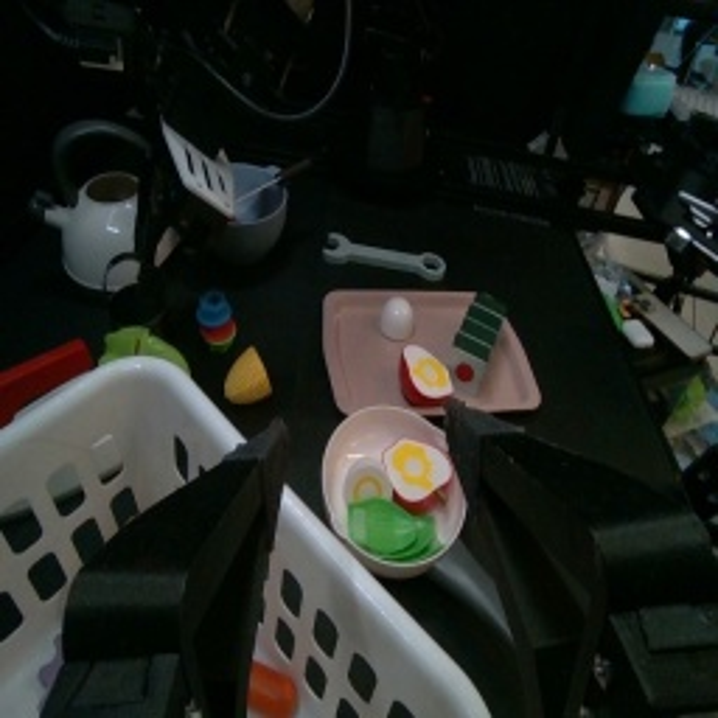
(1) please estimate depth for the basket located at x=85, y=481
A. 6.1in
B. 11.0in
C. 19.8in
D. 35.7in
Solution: B
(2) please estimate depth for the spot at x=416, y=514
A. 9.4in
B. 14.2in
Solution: B
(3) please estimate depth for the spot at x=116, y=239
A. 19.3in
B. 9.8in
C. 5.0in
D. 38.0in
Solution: A
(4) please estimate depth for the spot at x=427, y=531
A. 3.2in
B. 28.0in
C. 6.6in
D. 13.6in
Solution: D
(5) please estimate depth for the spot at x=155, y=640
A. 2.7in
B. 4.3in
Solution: A
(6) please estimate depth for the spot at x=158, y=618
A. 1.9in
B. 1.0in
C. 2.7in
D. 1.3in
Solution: C
